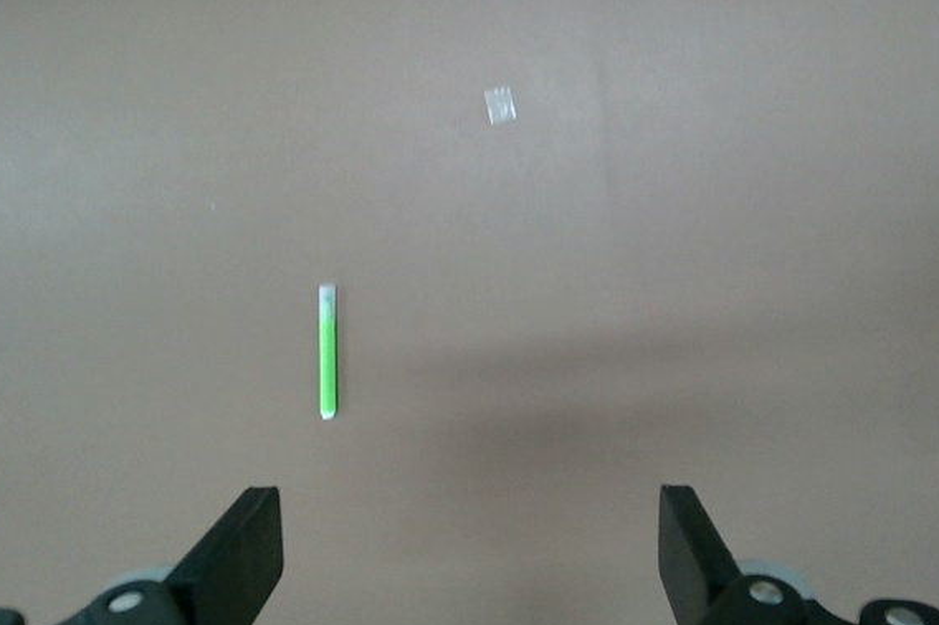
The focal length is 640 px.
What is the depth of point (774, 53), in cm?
56.9
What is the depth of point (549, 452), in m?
0.624
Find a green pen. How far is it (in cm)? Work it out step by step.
Position in the image: (329, 351)
Endpoints: (328, 283), (328, 419)
Span in the image = 419 - 283 = 136 px
True span ≈ 13.7 cm
Distance from the camera = focal length × true span / span in the image = 640 × 13.7 / 136 = 64.5 cm
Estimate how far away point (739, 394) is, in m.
0.599
